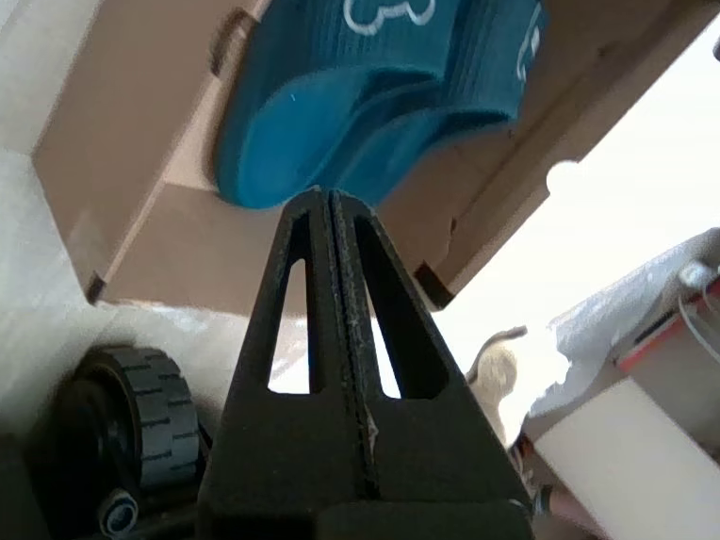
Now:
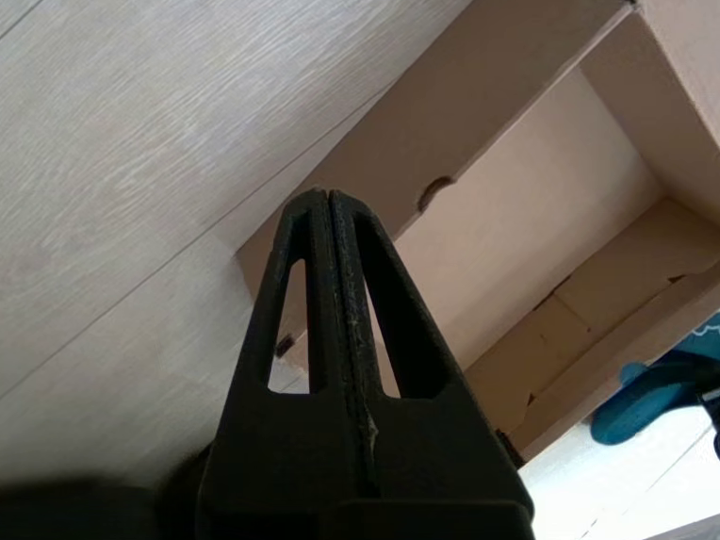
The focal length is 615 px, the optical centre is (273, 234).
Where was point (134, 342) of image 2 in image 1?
out of view
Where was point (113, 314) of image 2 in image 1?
out of view
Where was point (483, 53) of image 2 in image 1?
out of view
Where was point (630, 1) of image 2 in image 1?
out of view
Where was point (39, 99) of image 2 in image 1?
out of view
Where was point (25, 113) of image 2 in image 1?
out of view
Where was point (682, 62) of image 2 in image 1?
out of view
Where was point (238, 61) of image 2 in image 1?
out of view
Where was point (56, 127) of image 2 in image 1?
out of view
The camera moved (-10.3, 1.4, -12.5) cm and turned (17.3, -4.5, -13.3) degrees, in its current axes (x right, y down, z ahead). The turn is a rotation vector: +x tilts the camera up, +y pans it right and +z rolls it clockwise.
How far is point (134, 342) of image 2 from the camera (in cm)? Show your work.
Same point in image 1: out of view, so can't triangulate
Estimated depth ≈ 53.1 cm
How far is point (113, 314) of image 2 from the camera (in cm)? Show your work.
Same point in image 1: out of view, so can't triangulate
Estimated depth ≈ 50.9 cm
